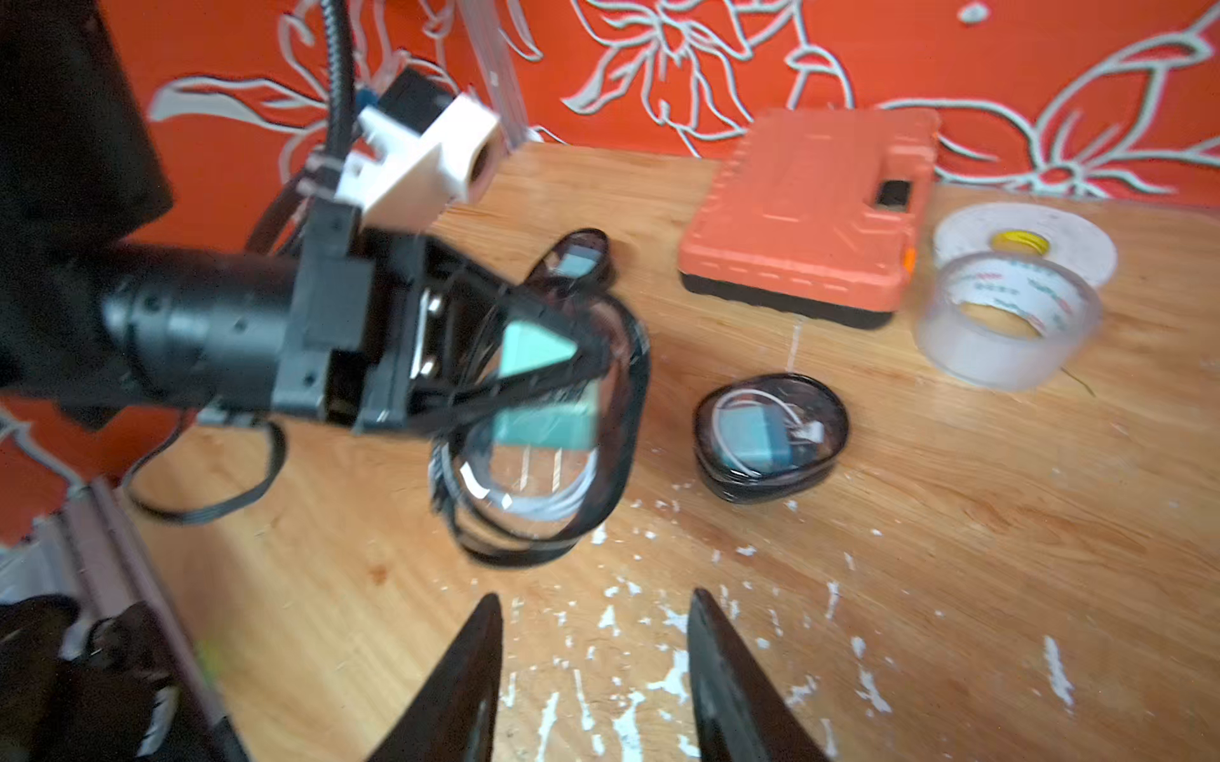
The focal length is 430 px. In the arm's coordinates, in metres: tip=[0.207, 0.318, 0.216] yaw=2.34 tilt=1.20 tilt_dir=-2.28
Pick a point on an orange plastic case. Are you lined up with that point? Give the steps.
Orange plastic case: at (802, 231)
Where the gripper would land if lowered vertically: (673, 717)
Gap right in the picture ≈ 0.153 m
Gap up in the picture ≈ 0.316 m
Picture right, in the arm's axes = (cos(yaw), sin(yaw)) = (cos(2.34), sin(2.34)) = (-0.696, 0.718)
Picture up, in the arm's axes = (-sin(yaw), cos(yaw)) = (-0.718, -0.696)
Move = gap right × picture right + gap up × picture up = 0.153 × (-0.696, 0.718) + 0.316 × (-0.718, -0.696) = (-0.333, -0.110) m
Goal = tip + move = (0.207, 0.318) + (-0.333, -0.110) = (-0.126, 0.208) m
Distance to move = √((-0.333)² + (-0.110)²) = 0.351 m
Lined up (within 0.02 m)? 0.351 ≥ 0.02, so no
